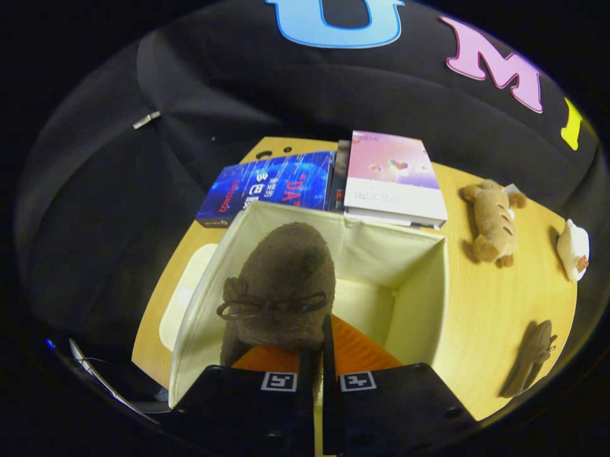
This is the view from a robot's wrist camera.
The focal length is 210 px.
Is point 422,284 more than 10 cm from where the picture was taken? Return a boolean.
true

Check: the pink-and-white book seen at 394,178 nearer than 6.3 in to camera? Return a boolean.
false

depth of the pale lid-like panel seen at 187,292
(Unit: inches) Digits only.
12.5

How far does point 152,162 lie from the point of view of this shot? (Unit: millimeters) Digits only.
595

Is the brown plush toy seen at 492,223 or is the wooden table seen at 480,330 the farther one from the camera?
brown plush toy

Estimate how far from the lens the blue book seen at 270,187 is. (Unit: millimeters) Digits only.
376

